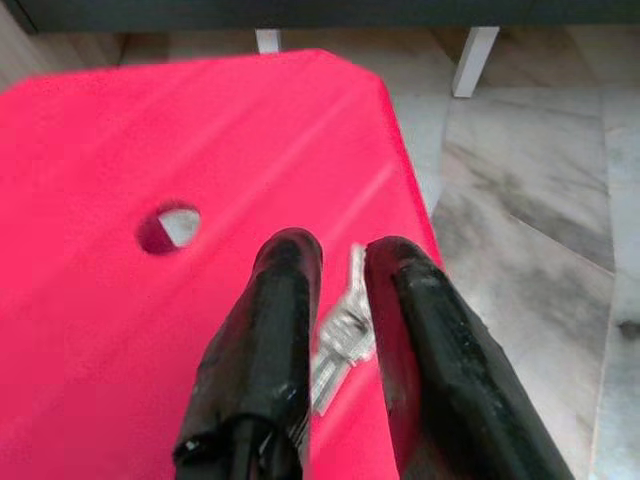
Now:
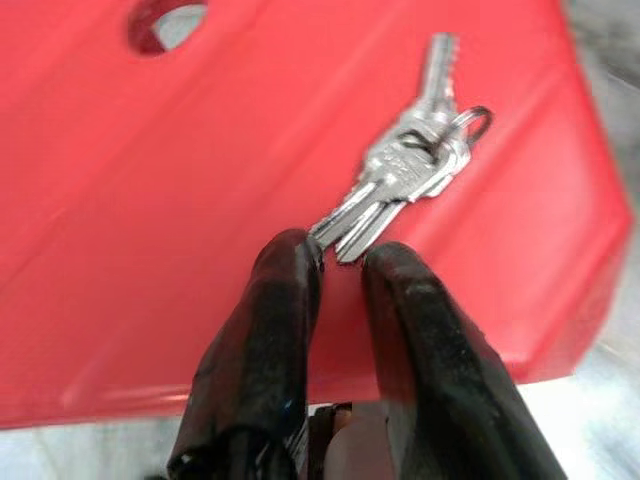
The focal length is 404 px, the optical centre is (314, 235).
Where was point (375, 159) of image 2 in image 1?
[324, 334]
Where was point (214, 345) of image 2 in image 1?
on the gripper
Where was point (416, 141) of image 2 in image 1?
[351, 322]
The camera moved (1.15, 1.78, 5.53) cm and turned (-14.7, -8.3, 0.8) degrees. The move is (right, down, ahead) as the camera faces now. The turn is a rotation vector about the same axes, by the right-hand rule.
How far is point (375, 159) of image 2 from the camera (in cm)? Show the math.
In image 1: (324, 334)
Lens distortion: small
With the camera's turn undone = (324, 334) rotated by (14.7, 8.3, -0.8) degrees = (383, 228)
Parallax in y = 228 - 159 = 69 px
Pixels from centre = 228 - 235 = -7 px
Depth = (focal length · move down - pixels from centre · move ahead) / parallax = (404 · 1.78 - (-7) · 5.53) / 69 = (719.12 - (-38.71)) / 69 = 757.83 / 69 = 11.0 cm
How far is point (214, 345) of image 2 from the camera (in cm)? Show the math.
In image 1: it moves with the camera, so can't triangulate
Estimated depth ≈ 6.3 cm
